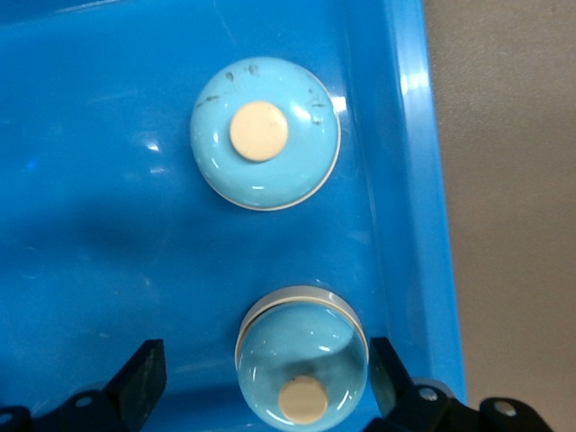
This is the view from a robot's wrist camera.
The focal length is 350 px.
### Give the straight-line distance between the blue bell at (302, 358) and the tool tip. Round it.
It's 0.03 m.

